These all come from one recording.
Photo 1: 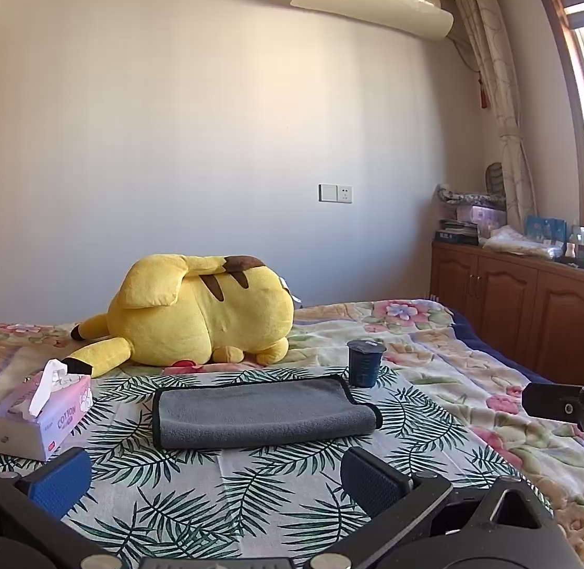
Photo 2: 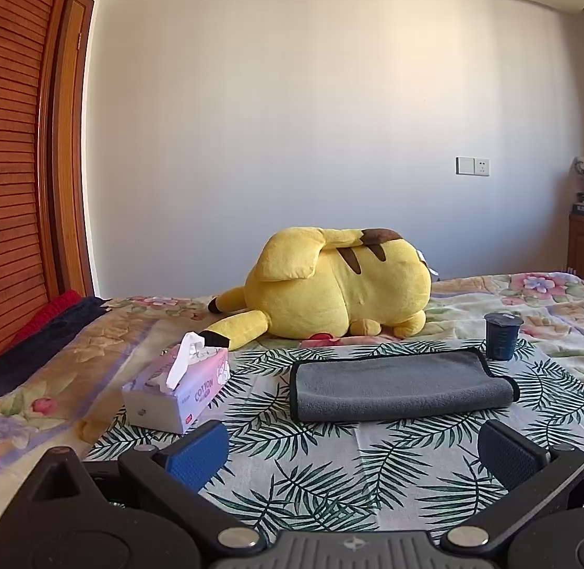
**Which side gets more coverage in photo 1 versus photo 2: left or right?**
right

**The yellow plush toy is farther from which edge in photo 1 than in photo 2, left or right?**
right

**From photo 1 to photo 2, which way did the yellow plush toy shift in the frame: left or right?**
right

